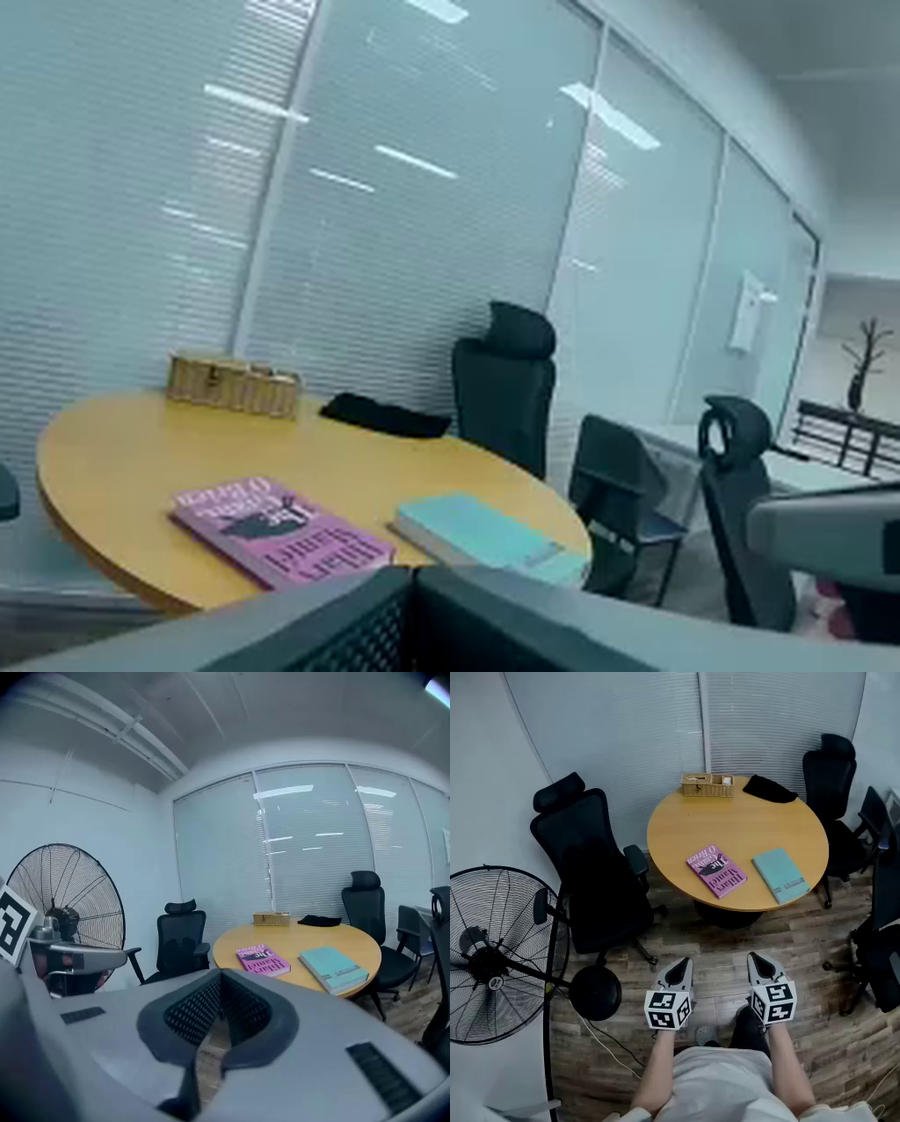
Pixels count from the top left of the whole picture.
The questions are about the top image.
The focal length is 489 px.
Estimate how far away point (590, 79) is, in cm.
172.3
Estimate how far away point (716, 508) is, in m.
0.825
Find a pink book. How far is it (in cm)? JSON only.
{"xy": [274, 528], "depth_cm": 53.4}
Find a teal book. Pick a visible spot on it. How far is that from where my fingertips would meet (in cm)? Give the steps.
Where the fingertips would meet: pixel (436, 556), depth ≈ 11.0 cm
Teal book: pixel (491, 534), depth ≈ 65.7 cm
Forward = object depth - fingertip depth = 65.7 - 11.0 = 54.7 cm
Right of the fingertips ≈ 11.8 cm
Down from the fingertips ≈ 23.4 cm
Distance = √(forward² + right² + down²) = √(54.7² + 11.8² + 23.4²) = 60.7 cm
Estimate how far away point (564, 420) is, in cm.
191.1
